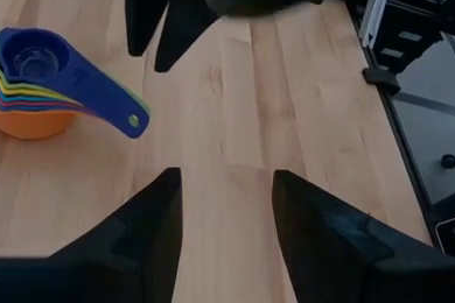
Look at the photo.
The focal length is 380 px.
end effector lateral offset to the measuring cups near x=29, y=86:
0.139 meters to the left
approach-axis distance from the gripper tips to the measuring cups near x=29, y=86:
0.178 meters
